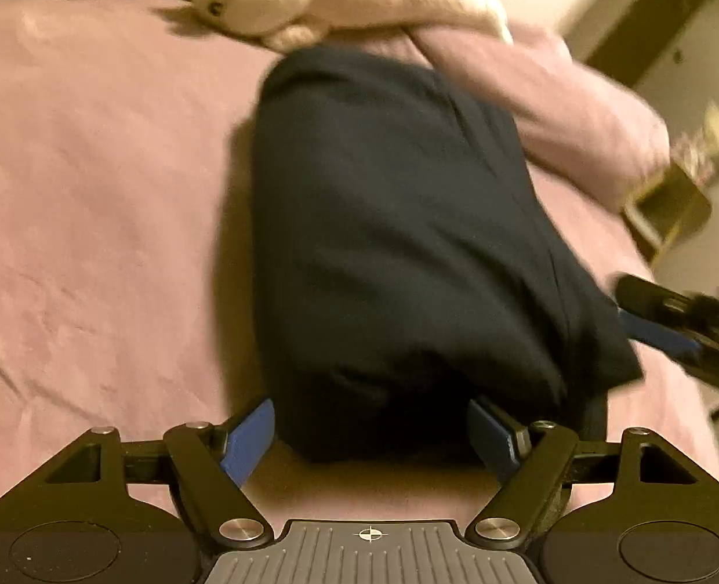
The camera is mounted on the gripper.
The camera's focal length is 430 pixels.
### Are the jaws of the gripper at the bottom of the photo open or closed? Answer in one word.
Open

### Report the depth value at the spot near [47, 206].
The spot near [47, 206] sits about 0.252 m away.

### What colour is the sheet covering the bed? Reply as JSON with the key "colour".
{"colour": "pink"}

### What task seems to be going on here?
A dark piece of clothing seems to be getting folded on a bed.

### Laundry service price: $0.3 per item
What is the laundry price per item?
$0.3 per item

### Pick the farther one: the dark navy garment near [396, 240] or the spot near [262, 3].
The spot near [262, 3] is further.

